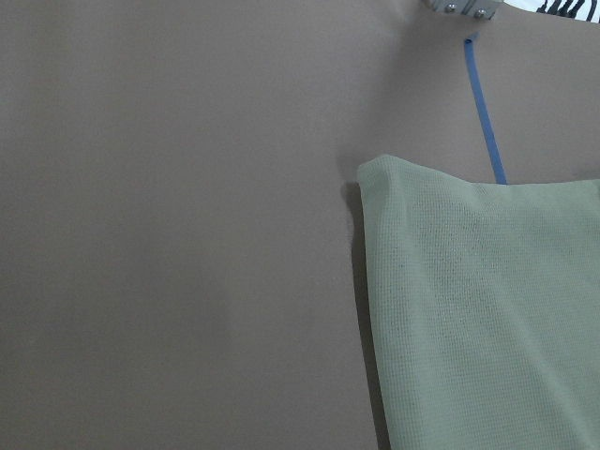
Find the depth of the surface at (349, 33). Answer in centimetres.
38 centimetres.
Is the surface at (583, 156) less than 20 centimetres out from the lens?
No.
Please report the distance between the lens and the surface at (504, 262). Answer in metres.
0.33 metres.
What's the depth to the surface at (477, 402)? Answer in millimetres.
281 millimetres.
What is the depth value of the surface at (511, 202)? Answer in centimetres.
35 centimetres.
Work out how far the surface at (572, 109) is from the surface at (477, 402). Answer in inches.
12 inches.
